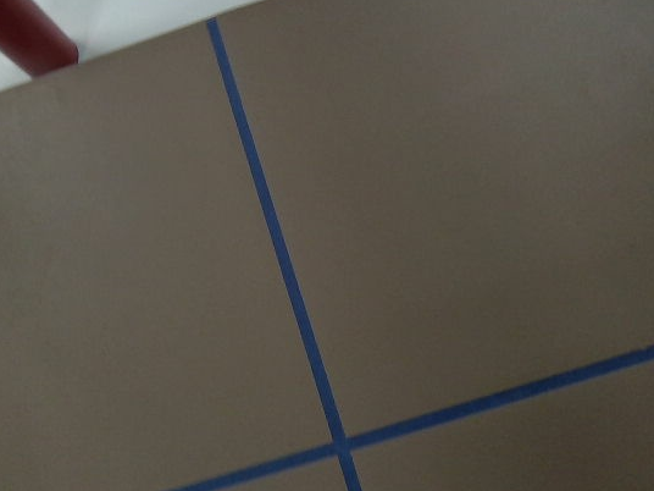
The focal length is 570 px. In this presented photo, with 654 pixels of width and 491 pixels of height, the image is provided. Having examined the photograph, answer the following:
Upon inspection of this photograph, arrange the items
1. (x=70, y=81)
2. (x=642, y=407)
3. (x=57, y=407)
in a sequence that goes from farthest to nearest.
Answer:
(x=70, y=81) > (x=57, y=407) > (x=642, y=407)

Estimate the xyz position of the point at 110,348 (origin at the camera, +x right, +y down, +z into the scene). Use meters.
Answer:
(-0.179, 0.085, 0.463)

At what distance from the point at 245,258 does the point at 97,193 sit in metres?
0.149

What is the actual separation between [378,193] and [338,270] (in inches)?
2.85

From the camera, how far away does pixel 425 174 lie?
1.546ft

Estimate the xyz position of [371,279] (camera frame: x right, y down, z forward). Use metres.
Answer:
(0.036, 0.027, 0.457)

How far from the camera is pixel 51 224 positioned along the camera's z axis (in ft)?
1.611

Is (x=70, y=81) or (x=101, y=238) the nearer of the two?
(x=101, y=238)

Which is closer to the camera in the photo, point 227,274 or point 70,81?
point 227,274

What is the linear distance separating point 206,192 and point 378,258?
15.8cm

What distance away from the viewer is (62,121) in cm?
51.1

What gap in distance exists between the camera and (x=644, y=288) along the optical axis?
437 millimetres

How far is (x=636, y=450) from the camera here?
0.414 metres

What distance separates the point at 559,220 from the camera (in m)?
0.454

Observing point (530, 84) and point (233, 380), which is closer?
point (233, 380)

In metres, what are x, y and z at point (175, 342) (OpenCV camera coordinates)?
(-0.124, 0.079, 0.459)

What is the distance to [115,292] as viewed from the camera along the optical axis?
0.473 meters

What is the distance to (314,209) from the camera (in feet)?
1.552

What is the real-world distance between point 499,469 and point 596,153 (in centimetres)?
25.7

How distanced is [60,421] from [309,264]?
0.239 meters

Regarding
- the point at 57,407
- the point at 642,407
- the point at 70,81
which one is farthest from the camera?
the point at 70,81

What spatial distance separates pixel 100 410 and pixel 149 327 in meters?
0.076

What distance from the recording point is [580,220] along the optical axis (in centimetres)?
45.2
